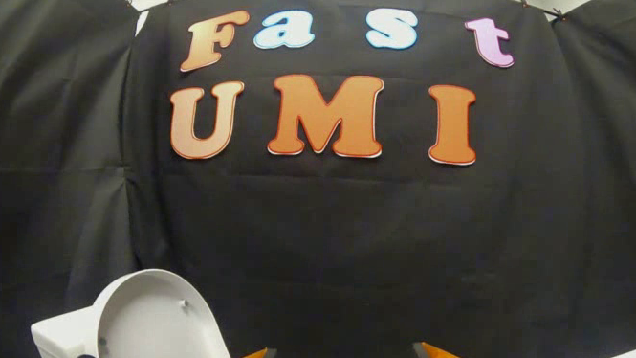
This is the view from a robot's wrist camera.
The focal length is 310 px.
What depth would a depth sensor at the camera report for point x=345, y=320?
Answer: 103.4 cm.
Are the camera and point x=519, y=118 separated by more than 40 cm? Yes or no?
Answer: Yes.
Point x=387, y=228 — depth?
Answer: 104.5 cm.
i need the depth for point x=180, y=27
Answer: 131.3 cm.
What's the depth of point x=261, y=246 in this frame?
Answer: 111.9 cm.
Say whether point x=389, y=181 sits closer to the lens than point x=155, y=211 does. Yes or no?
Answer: Yes.
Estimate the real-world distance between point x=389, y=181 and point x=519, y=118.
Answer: 59.4 cm.
